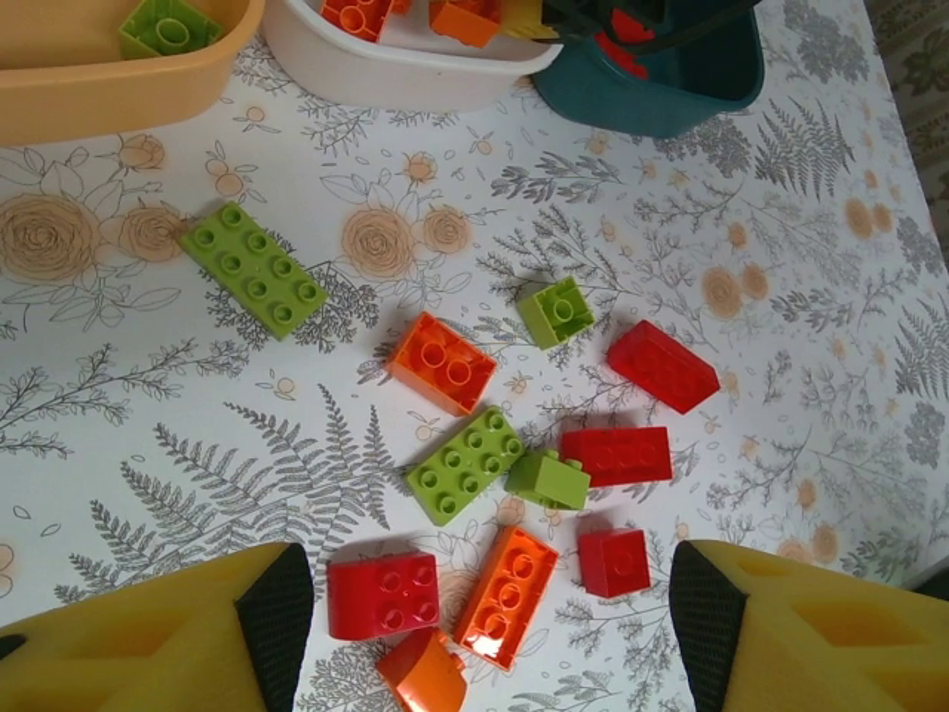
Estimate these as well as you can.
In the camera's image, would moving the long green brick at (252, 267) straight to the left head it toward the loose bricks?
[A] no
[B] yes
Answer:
[A]
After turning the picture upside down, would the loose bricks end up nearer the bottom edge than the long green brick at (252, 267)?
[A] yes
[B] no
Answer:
[B]
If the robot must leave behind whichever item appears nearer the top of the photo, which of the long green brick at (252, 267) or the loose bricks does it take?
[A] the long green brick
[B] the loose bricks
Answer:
[B]
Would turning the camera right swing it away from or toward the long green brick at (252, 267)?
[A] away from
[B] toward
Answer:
[A]
